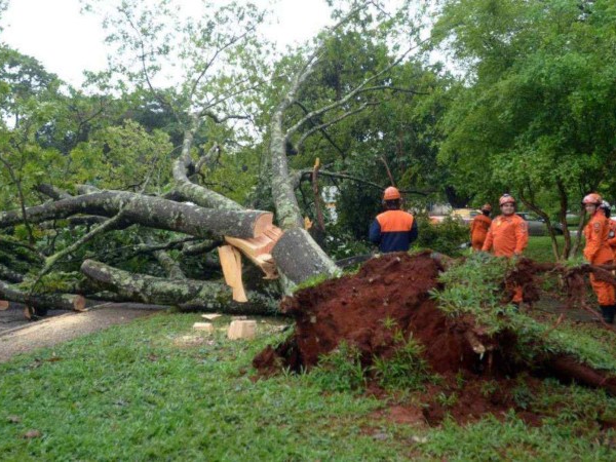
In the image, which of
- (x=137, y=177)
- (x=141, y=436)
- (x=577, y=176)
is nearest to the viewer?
(x=141, y=436)

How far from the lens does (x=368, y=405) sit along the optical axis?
3.54m

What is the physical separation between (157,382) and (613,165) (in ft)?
27.1

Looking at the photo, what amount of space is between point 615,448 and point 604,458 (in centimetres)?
18

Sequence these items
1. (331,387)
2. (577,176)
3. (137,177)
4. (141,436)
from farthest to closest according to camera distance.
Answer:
(137,177)
(577,176)
(331,387)
(141,436)

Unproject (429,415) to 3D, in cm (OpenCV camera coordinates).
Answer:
(74, 112, 338)

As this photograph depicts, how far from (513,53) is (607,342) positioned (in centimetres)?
489

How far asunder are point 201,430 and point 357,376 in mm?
1141

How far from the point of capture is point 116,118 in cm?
1175

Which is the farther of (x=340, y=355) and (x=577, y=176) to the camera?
(x=577, y=176)

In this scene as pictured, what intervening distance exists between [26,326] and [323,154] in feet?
28.7

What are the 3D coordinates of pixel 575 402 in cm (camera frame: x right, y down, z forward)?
(168, 108, 347)

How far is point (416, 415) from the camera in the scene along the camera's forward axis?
3.40 metres

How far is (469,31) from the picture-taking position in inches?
338

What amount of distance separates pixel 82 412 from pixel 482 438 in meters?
2.57

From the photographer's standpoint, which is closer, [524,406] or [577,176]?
[524,406]

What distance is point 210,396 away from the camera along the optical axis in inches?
154

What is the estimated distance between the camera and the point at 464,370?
3760 mm

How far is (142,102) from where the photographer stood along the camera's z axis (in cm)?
1238

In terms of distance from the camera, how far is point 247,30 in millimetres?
11591

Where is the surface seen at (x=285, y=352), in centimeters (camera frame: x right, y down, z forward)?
(-18, 99, 456)

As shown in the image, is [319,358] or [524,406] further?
[319,358]

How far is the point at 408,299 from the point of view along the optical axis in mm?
4052
